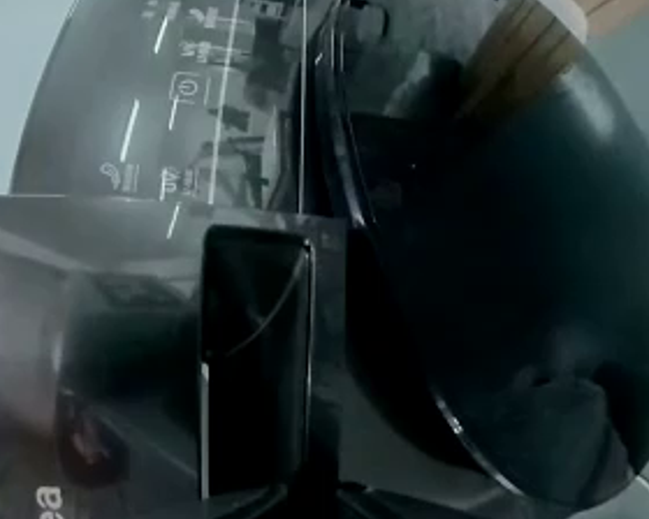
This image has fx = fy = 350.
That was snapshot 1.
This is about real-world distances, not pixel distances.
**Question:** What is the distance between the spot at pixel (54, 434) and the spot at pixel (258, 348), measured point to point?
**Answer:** The Euclidean distance from the spot at pixel (54, 434) to the spot at pixel (258, 348) measures 74 mm.

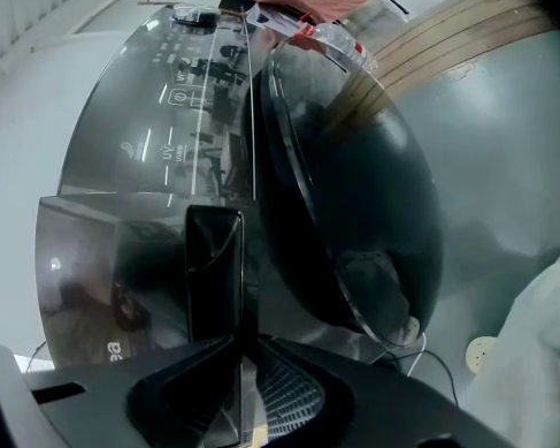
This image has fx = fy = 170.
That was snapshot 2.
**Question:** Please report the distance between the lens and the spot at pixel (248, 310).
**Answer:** From where the picture was taken, the spot at pixel (248, 310) is about 96 mm away.

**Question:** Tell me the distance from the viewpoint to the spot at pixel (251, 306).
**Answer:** Looking through the camera, the spot at pixel (251, 306) is about 97 mm away.

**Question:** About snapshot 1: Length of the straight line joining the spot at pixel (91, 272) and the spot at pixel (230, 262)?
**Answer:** The actual distance between the spot at pixel (91, 272) and the spot at pixel (230, 262) is close to 44 mm.

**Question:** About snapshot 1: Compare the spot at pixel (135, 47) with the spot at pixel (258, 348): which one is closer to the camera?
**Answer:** For the spot at pixel (135, 47) versus the spot at pixel (258, 348), closer to the camera is the spot at pixel (258, 348).

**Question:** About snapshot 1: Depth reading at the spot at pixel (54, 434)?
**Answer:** The depth of the spot at pixel (54, 434) is 86 mm.

